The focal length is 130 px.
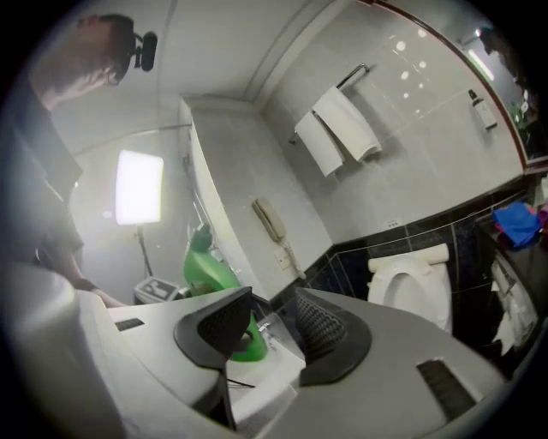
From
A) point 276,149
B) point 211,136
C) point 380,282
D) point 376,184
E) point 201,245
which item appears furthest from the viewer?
point 276,149

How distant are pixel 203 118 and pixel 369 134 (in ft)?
3.037

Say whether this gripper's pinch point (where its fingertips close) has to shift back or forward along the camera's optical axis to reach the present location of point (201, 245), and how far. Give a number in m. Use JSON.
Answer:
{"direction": "forward", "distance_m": 0.065}

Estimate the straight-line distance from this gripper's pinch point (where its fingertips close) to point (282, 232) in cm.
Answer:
48.2

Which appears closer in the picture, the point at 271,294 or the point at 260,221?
the point at 271,294

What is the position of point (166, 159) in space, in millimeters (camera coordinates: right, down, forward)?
(-983, -554, 892)

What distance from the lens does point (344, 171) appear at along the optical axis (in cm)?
63.5

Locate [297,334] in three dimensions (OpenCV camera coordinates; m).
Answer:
(0.105, 0.557, 0.506)

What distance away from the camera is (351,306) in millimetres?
64

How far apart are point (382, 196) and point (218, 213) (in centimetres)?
82.8

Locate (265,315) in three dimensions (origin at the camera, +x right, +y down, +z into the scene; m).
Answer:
(-0.063, 0.544, 0.649)

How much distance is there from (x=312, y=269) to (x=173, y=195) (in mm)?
1160

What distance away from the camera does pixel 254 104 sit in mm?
857

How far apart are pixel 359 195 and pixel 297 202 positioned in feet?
1.173

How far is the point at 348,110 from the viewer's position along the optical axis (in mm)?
430

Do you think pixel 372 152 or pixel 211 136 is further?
pixel 211 136

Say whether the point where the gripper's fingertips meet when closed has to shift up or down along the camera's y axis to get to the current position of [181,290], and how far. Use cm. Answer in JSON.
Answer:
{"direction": "down", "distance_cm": 7.1}

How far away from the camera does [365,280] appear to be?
715 mm

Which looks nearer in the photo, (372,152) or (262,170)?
(372,152)

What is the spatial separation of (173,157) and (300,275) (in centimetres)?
138.1

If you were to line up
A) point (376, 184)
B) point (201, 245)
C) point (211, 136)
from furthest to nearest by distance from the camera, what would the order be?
point (211, 136) → point (376, 184) → point (201, 245)

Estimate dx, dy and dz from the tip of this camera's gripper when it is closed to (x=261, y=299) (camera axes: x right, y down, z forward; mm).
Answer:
(-61, 319, 447)

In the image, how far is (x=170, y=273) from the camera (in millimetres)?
724

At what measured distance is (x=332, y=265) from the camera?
77.9cm

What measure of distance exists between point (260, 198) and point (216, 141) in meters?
0.445

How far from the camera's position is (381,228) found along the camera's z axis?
57.2cm

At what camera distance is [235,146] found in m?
0.690
